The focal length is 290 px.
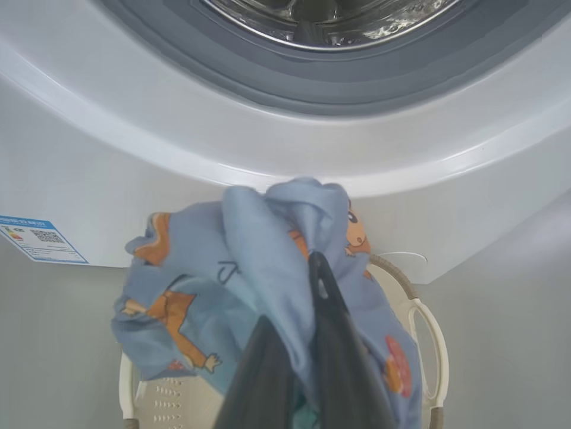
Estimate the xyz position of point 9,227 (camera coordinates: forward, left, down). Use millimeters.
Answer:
(327, 293, 14)

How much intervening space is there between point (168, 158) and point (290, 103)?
0.358 feet

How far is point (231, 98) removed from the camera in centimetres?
21.9

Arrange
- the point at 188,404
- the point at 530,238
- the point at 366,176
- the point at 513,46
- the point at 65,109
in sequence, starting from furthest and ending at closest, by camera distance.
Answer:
the point at 530,238 → the point at 188,404 → the point at 366,176 → the point at 65,109 → the point at 513,46

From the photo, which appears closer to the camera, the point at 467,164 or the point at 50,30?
the point at 50,30

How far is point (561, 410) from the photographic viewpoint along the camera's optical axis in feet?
1.34

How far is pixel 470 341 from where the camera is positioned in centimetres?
45.7

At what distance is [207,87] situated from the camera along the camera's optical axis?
213 millimetres

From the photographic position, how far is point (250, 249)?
0.08 metres

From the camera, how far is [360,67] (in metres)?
0.21

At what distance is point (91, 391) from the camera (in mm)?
347

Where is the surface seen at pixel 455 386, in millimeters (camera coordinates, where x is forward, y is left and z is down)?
(409, -261, 266)

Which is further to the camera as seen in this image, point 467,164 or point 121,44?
point 467,164

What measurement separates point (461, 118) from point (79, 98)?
28.3 centimetres

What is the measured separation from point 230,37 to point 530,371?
0.65 meters

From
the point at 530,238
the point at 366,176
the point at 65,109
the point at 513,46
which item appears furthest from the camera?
the point at 530,238

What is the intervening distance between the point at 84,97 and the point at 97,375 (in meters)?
0.32

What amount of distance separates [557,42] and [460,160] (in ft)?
0.33

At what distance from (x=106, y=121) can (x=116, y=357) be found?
29.8cm

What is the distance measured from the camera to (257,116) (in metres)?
0.23

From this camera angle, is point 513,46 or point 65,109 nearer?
point 513,46

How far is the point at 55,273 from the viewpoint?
417mm

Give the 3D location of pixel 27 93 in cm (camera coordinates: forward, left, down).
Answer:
(19.7, 16.3, -7.7)
